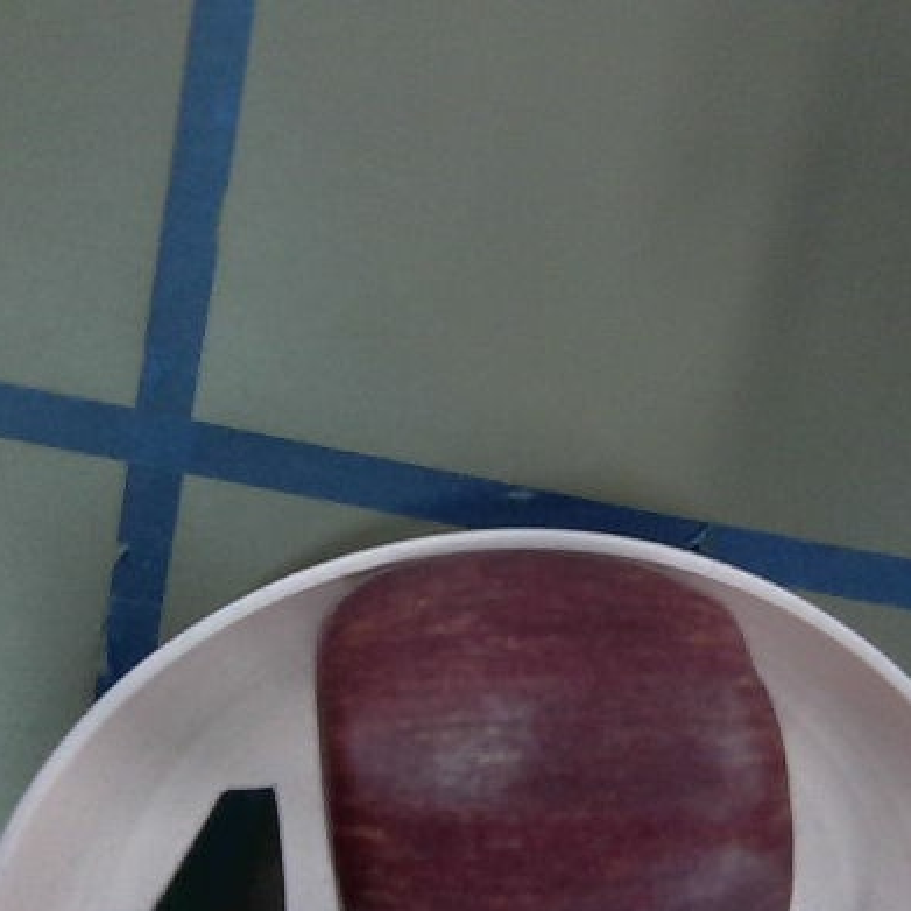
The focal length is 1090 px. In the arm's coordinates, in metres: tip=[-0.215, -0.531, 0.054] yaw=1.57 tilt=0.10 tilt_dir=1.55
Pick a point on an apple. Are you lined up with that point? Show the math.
Apple: at (558, 770)
Going straight down, the gripper lands at: (605, 819)
Gap right in the image ≈ -0.009 m
Gap up in the image ≈ 0.017 m
Image right, in the arm's axes = (cos(yaw), sin(yaw)) = (cos(1.57), sin(1.57)) = (0.001, 1.000)
Image up, in the arm's axes = (-sin(yaw), cos(yaw)) = (-1.000, 0.001)
Move = gap right · image right + gap up · image up = -0.009 · (0.001, 1.000) + 0.017 · (-1.000, 0.001) = (-0.017, -0.009) m
Target = tip + move = (-0.215, -0.531) + (-0.017, -0.009) = (-0.232, -0.540) m
Length of the move = √((-0.017)² + (-0.009)²) = 0.019 m
Lined up (within 0.02 m)? 0.019 < 0.02, so yes
